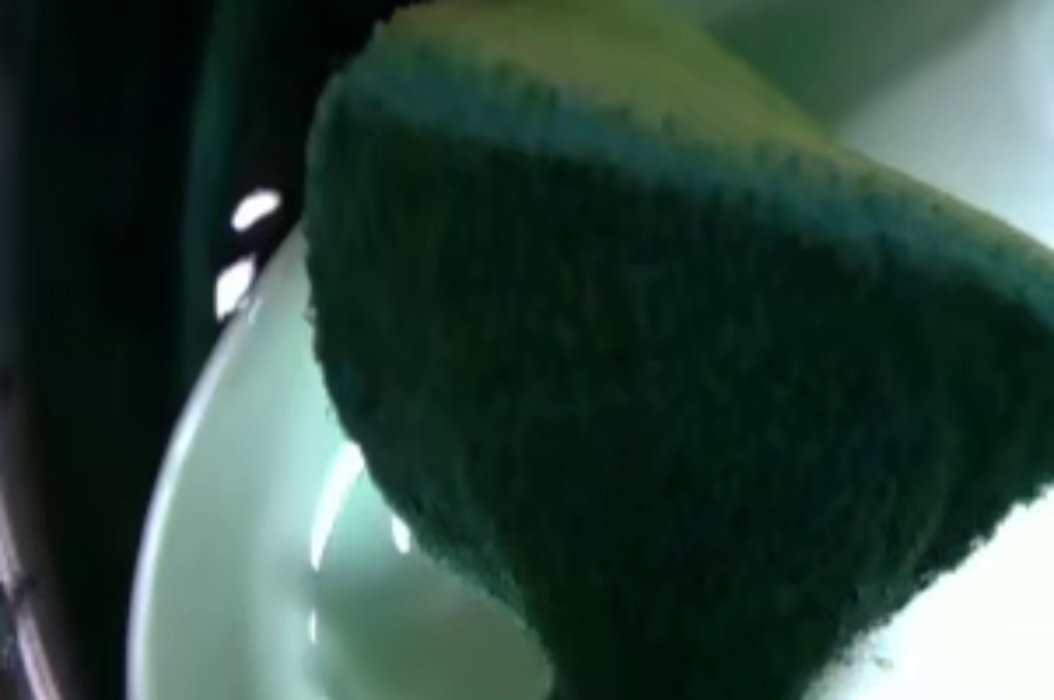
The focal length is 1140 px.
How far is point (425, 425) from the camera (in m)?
0.084
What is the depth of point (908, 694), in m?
0.144
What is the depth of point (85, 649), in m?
0.115
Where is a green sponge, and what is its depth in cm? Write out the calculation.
Pixel: (719, 372)
Opposite edges: (327, 99), (869, 625)
Apparent size = sqrt((869 - 327)**2 + (625 - 99)**2) = 755 px
Physical size ~ 5.5 cm
Depth = focal length * physical size / apparent size = 1140 * 5.5 / 755 = 8.3 cm
